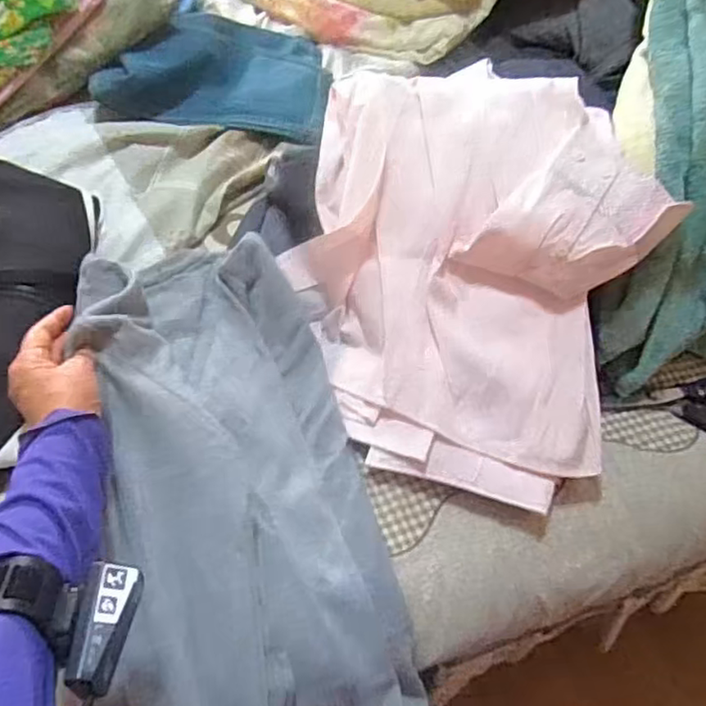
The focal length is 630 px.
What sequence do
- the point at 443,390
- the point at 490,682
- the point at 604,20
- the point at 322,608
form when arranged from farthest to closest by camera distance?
1. the point at 490,682
2. the point at 604,20
3. the point at 443,390
4. the point at 322,608

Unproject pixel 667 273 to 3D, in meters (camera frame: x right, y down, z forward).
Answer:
(0.292, -0.076, 0.605)

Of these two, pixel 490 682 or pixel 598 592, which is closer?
pixel 598 592

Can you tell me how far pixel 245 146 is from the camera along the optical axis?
31.17 inches

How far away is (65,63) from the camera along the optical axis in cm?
76.6

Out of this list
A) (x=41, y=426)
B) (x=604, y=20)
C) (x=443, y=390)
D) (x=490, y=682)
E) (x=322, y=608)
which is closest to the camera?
(x=41, y=426)

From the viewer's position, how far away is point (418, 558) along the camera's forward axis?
0.556 metres

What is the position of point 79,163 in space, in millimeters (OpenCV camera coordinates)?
(-327, -226, 725)

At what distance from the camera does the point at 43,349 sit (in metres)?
0.526

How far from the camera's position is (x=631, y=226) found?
0.562 metres

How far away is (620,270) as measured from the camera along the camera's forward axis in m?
0.577

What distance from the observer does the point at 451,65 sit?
891 mm

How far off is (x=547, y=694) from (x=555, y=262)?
66.9cm

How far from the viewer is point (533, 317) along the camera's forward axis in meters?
0.584

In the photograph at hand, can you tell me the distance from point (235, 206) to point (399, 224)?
0.803ft

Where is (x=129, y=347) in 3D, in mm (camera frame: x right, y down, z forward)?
(-204, -5, 569)

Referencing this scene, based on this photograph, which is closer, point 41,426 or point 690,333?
point 41,426

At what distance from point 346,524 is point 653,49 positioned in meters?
0.556

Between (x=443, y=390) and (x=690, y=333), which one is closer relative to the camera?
(x=443, y=390)

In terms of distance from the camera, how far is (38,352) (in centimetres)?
52.1

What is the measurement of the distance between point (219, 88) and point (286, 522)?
1.918 ft

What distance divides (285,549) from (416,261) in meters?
0.280

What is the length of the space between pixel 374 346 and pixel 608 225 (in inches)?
9.26
